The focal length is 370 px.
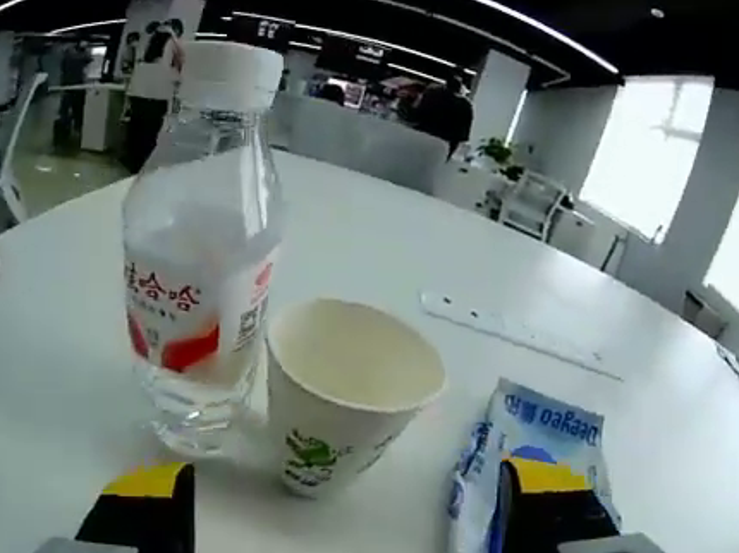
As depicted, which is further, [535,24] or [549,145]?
[549,145]

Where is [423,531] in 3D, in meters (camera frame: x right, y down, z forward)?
(0.030, 0.129, 0.151)

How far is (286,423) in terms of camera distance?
12.7cm

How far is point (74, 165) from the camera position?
2.518 metres

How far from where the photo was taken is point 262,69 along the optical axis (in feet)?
0.293

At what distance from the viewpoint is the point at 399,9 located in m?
4.222

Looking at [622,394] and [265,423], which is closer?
[265,423]

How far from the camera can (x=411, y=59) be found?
4.772 m

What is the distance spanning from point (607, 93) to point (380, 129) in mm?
4372

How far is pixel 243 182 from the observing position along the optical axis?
0.336ft

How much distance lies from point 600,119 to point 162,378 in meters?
4.952

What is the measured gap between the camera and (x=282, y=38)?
2.850 metres

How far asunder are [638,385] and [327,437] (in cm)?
46.3

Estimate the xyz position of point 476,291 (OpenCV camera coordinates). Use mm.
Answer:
(137, 17, 449)

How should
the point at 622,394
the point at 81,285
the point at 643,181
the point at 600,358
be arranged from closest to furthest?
the point at 81,285 → the point at 622,394 → the point at 600,358 → the point at 643,181

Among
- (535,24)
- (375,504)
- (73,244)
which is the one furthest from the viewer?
(535,24)

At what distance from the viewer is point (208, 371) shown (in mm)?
119

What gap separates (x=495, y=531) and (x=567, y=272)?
2.321 ft

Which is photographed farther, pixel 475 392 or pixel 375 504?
pixel 475 392

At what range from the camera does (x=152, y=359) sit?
0.115 meters

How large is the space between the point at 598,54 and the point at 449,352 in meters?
4.567

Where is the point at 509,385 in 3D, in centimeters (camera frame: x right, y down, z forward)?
(10.7, 8.0, 25.1)

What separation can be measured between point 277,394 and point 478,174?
10.288 ft
